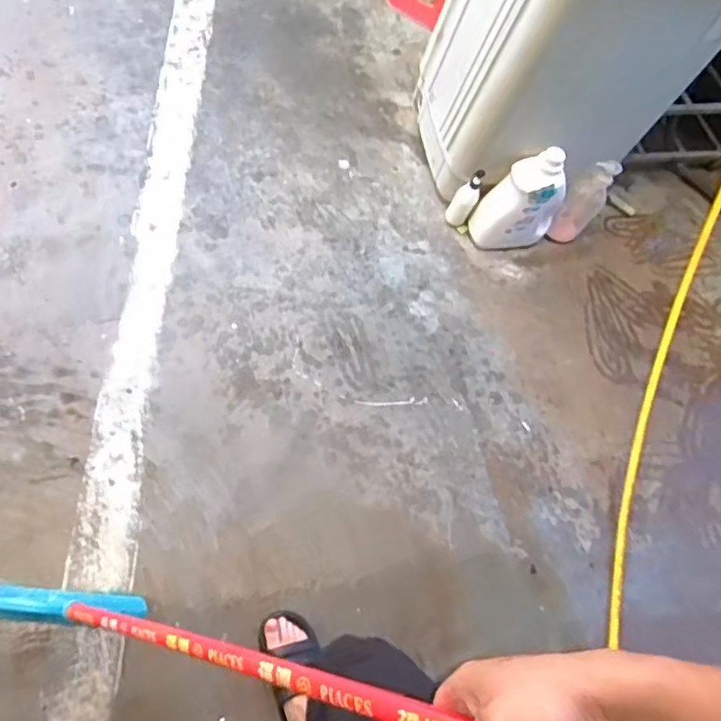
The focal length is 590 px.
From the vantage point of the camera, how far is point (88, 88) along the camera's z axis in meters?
1.667

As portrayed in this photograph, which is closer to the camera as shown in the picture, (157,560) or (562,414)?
(157,560)

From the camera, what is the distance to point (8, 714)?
3.824 feet

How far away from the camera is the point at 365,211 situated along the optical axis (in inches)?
70.24

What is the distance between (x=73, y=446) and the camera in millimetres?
1352

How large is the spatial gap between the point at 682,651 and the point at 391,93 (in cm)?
171.8

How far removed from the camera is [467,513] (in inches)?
59.15

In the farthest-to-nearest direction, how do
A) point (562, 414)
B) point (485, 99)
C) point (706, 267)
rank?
point (706, 267) → point (562, 414) → point (485, 99)

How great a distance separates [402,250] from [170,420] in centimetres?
81.5

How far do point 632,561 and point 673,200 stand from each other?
1186 mm

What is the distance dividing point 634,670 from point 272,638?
0.965 meters

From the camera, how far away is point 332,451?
147.5 cm

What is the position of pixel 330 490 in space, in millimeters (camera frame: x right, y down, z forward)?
(-78, 297, 1452)

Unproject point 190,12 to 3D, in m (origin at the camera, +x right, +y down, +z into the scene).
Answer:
(-0.589, -1.211, 1.872)

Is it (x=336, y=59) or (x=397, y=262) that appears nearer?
(x=397, y=262)

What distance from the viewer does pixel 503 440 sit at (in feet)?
5.255

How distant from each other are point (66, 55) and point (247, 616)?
1.691 metres

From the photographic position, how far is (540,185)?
1.584 meters

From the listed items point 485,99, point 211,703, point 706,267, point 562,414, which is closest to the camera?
point 211,703

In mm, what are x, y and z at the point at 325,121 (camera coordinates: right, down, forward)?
(-117, -789, 1869)

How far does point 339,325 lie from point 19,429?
0.831m

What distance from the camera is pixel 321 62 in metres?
1.954

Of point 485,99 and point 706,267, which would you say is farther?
point 706,267
